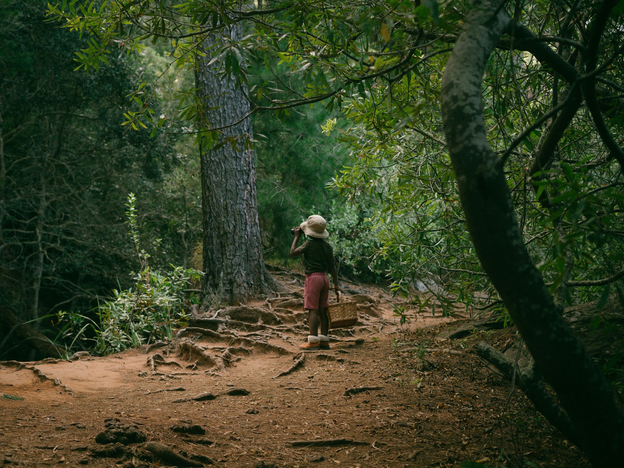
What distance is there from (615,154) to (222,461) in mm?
2778

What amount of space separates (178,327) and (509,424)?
19.3 ft

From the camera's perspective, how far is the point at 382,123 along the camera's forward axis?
389 cm

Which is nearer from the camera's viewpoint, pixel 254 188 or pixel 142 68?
pixel 254 188

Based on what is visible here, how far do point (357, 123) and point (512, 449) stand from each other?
3193mm

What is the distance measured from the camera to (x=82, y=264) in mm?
10584

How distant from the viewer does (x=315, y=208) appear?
12758 millimetres

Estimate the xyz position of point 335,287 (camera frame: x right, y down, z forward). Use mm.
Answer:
(374, 834, 7020)

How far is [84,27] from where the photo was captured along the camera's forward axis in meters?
3.61

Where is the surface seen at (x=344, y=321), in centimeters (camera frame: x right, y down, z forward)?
(52, 141, 720)

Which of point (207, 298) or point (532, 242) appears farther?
point (207, 298)

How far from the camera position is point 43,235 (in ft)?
34.9

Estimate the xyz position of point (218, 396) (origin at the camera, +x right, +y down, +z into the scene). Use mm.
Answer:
(-923, 1601, 4410)

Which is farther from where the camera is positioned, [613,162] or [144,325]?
[144,325]

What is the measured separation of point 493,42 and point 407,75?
4.27 ft

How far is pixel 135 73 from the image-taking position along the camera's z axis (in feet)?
35.1

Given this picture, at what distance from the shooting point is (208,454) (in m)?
2.83

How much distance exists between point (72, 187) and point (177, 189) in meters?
3.02

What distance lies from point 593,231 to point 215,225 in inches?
284

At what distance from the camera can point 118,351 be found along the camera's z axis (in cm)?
705

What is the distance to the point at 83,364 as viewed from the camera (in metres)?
5.85

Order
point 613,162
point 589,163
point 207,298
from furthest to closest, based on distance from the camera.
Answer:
point 207,298
point 613,162
point 589,163

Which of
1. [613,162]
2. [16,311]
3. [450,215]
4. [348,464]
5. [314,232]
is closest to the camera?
[348,464]
